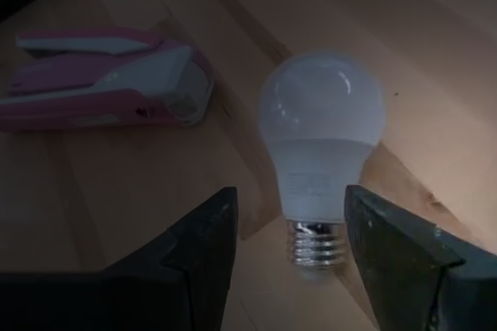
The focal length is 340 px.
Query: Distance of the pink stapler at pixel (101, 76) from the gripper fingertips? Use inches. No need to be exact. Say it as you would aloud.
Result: Six inches
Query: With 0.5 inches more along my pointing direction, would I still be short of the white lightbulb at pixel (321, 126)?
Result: Yes
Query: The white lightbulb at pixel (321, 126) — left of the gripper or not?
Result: No
